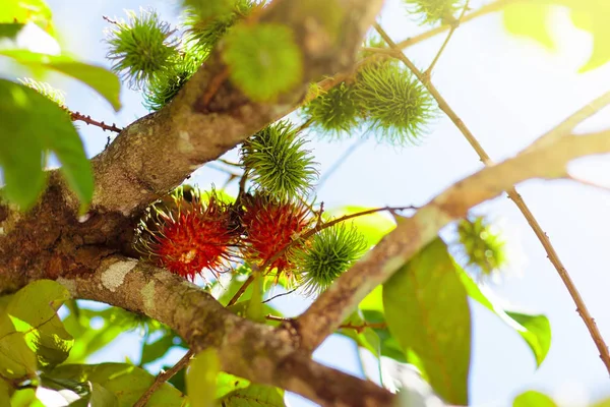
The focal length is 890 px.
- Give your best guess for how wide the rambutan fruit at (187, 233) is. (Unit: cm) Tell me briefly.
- Approximately 5.8 centimetres.
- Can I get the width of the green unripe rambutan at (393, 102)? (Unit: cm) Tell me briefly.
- 4.3 centimetres
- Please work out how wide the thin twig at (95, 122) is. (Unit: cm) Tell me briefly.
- About 0.3 centimetres across.
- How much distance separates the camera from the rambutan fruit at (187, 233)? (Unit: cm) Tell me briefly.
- Around 56.4 centimetres.
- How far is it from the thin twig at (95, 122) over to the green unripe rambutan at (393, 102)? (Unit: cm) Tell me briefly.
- Somewhere around 19.7 centimetres.
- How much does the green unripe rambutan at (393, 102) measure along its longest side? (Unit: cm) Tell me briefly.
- Estimated 6.1 centimetres.
